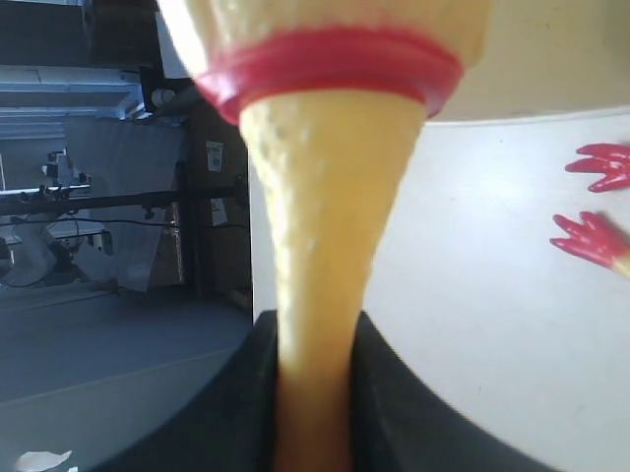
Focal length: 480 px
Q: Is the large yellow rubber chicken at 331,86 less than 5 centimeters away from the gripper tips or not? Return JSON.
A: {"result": false}
